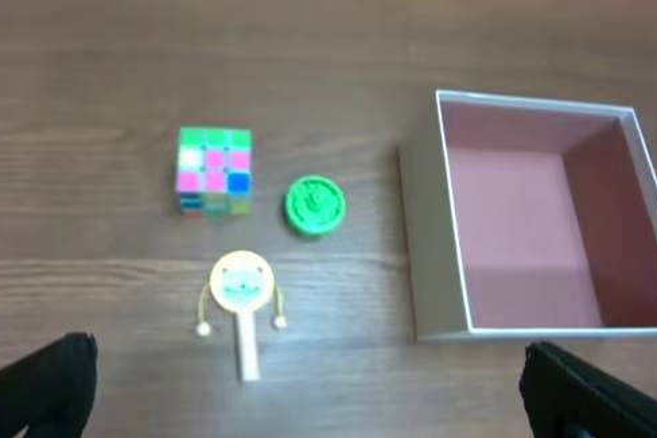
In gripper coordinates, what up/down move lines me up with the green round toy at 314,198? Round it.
The up/down offset of the green round toy at 314,198 from the tool axis, in the gripper's frame, is 10 cm down.

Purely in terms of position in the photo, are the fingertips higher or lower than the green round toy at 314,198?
In the photo, the fingertips appear lower than the green round toy at 314,198.

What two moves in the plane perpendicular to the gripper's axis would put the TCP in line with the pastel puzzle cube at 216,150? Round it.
The in-plane displacement from the gripper axis to the pastel puzzle cube at 216,150 amounts to 8 cm to the left and 4 cm down.

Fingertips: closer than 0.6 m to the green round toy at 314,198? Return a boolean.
true

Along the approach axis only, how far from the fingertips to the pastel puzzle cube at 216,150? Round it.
About 26 cm, forward only.

